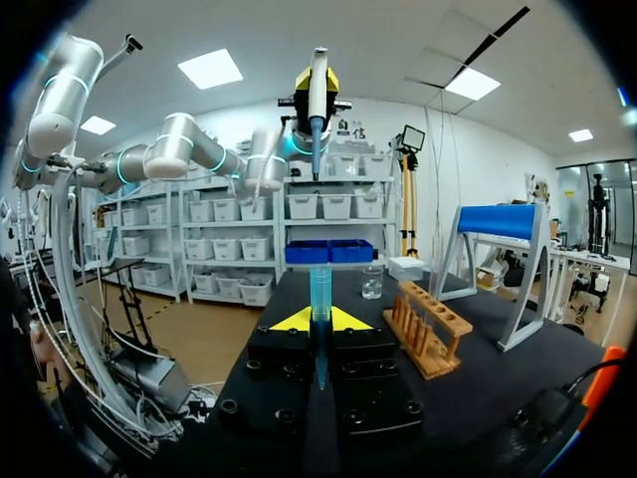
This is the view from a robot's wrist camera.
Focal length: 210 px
Q1. Say the depth of pixel (227,328). Give it in m. Just the number.
A1. 1.65

Q2. Say the depth of pixel (409,249). Give it in m. Just the number.
A2. 2.16

Q3. Say the depth of pixel (184,251). Give it in m. Just the number.
A3. 2.03

Q4. Say the depth of pixel (343,86). Give it in m. Just the number.
A4. 2.17

